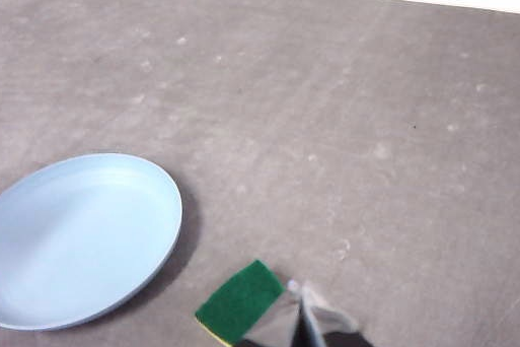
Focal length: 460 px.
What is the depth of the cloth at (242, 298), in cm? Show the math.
Physical span ~ 6.7 cm
Edges: (211, 333), (270, 269)
Apparent span = sqrt((270 - 211)**2 + (333 - 269)**2) = 87 px
Distance from the camera = focal length * physical span / apparent span = 460 * 6.7 / 87 = 35.4 cm
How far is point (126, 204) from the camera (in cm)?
46.9
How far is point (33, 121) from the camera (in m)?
0.58
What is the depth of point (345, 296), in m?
0.39
